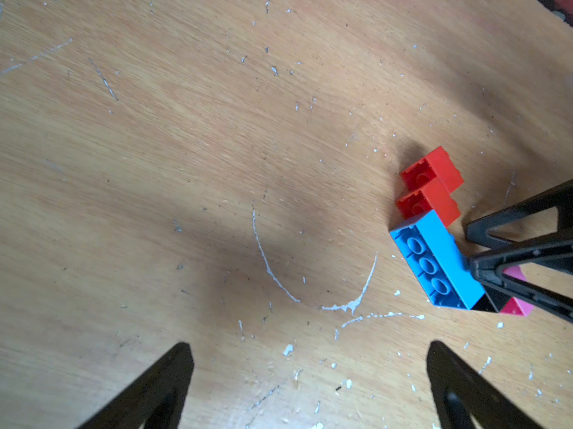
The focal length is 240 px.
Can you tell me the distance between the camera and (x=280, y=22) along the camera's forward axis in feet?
0.686

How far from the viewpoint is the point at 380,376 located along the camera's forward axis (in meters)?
0.161

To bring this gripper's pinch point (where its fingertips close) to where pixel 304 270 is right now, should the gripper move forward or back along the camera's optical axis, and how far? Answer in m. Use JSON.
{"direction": "forward", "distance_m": 0.073}

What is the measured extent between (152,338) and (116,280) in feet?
0.124

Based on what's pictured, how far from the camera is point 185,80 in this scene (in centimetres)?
18.1

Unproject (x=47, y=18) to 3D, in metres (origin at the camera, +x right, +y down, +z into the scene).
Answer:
(-0.156, -0.121, 0.172)

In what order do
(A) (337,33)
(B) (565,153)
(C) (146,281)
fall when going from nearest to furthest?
(C) (146,281)
(A) (337,33)
(B) (565,153)

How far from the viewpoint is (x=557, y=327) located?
0.654ft

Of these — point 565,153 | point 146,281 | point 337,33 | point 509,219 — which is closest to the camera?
point 146,281

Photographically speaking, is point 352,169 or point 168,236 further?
point 352,169

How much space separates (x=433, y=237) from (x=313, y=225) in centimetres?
8.1

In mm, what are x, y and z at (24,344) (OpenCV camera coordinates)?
(-133, 62, 133)

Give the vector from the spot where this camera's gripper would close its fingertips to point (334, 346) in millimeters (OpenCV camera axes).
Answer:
(26, 32, 65)

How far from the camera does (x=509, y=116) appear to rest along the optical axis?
24.5cm

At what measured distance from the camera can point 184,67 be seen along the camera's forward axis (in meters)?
0.183

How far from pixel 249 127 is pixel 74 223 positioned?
0.397ft

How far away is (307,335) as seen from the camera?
15.8cm

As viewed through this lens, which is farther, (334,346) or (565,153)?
(565,153)

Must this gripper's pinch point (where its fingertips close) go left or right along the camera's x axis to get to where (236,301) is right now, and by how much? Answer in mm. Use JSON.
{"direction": "left", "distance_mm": 38}

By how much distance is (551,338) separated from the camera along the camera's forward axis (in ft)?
0.642

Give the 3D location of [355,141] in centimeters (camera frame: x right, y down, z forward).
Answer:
(5.9, -5.7, 19.8)

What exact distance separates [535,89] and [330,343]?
1.179 ft

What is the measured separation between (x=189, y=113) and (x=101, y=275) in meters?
0.111

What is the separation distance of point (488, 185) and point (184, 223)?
0.877ft

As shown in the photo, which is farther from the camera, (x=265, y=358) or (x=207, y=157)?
(x=207, y=157)

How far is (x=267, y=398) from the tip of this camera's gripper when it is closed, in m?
0.077

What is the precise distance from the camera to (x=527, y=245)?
0.427 ft
